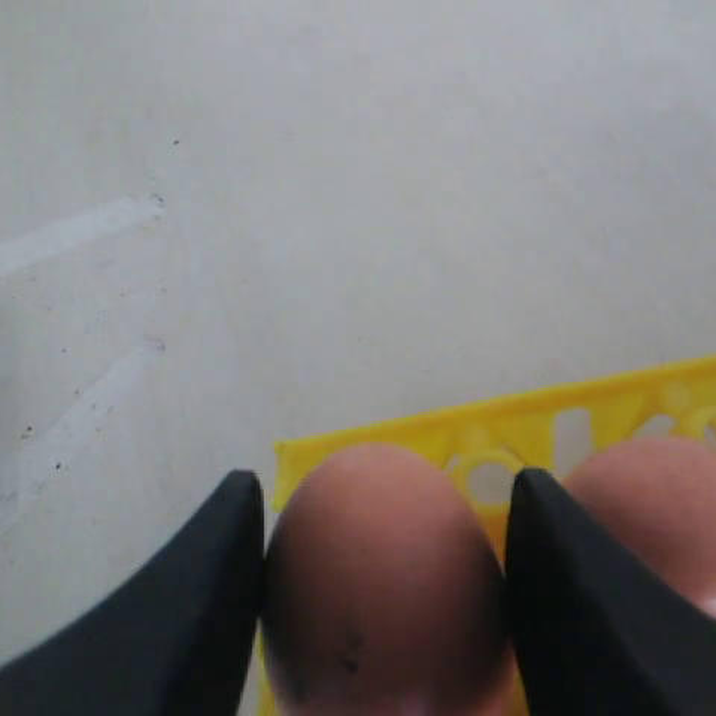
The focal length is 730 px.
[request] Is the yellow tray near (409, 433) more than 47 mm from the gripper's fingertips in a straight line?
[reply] yes
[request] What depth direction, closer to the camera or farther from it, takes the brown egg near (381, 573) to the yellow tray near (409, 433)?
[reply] farther
